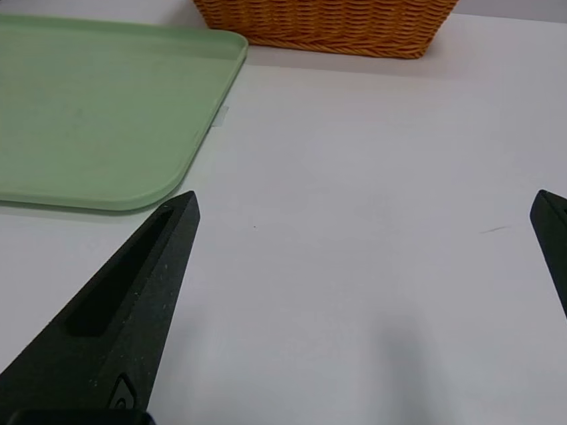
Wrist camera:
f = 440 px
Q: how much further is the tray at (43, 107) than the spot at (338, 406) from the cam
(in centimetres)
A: about 17.2 centimetres
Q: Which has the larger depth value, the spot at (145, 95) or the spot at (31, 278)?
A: the spot at (145, 95)
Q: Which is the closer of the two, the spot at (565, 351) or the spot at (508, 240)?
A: the spot at (565, 351)
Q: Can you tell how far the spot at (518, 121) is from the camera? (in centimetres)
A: about 35.0 centimetres
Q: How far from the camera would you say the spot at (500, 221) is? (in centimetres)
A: about 25.5 centimetres
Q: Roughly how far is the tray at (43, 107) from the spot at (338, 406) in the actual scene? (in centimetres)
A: about 30.8 centimetres
